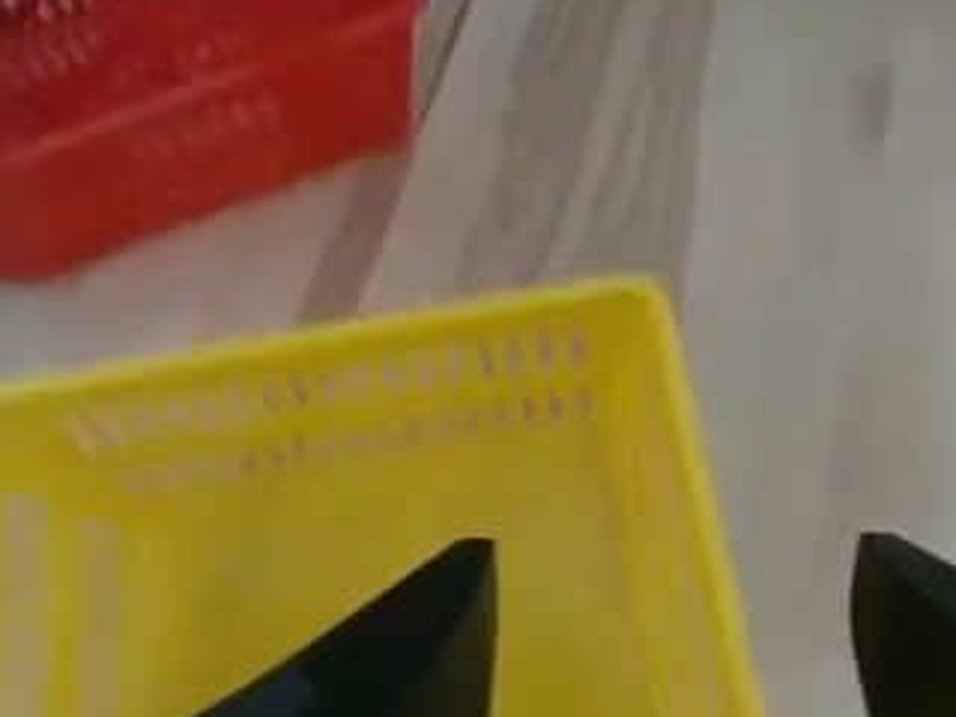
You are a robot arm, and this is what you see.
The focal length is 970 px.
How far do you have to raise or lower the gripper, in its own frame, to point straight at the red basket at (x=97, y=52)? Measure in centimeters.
Up: 5.6 centimeters.
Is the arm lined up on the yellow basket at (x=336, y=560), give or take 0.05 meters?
No.
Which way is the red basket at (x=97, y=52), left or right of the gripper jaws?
Left.
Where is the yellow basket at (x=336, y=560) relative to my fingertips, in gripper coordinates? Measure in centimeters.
Left: 6.9 centimeters / down: 6.2 centimeters / forward: 11.5 centimeters.
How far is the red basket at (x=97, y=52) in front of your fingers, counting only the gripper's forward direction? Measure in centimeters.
~22.6 centimeters.
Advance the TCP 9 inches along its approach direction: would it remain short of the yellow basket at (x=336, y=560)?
No.
